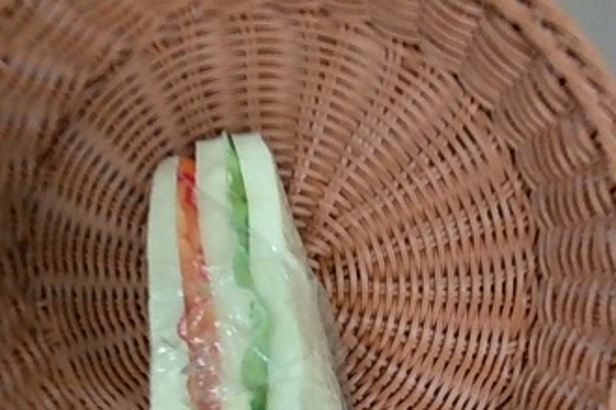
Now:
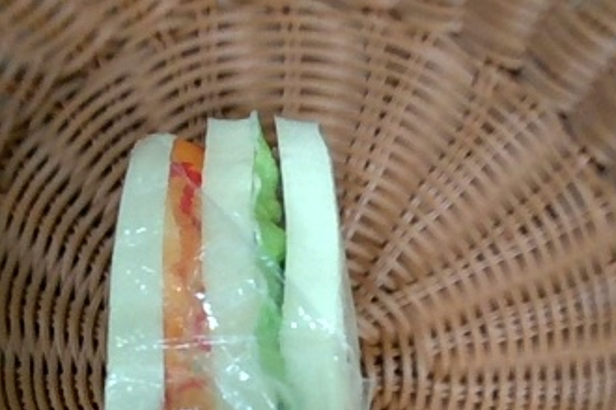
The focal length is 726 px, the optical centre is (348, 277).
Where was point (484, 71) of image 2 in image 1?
[392, 48]
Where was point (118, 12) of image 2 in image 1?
[124, 30]
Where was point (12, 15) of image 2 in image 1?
[50, 41]
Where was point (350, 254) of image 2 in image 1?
[304, 192]
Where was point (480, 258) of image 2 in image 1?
[400, 187]
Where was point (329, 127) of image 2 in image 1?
[282, 102]
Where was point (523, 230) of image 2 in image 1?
[431, 163]
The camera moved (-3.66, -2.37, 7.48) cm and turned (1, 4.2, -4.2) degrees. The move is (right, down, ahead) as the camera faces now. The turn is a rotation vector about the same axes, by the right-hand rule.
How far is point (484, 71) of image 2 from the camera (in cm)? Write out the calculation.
In image 1: (392, 48)
Lens distortion: small
Corrected for the turn = (392, 48) rotated by (-1, -4.2, 4.2) degrees = (355, 64)
Disparity in x = 355 − 484 = -129 px
Pixels from centre = 355 − 348 = 7 px
Depth = (focal length × move right − pixels from centre × move ahead) / disparity = (726 × (-3.66) − 7 × 7.48) / (-129) = (-2657.16 − 52.36) / (-129) = -2709.52 / (-129) = 21.0 cm
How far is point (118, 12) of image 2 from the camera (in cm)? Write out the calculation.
In image 1: (124, 30)
Lens distortion: small
Corrected for the turn = (124, 30) rotated by (-1, -4.2, 4.2) degrees = (85, 20)
Disparity in x = 85 − 118 = -33 px
Pixels from centre = 85 − 348 = -263 px
Depth = (focal length × move right − pixels from centre × move ahead) / disparity = (726 × (-3.66) − (-263) × 7.48) / (-33) = (-2657.16 − (-1967.24)) / (-33) = -689.92 / (-33) = 20.9 cm
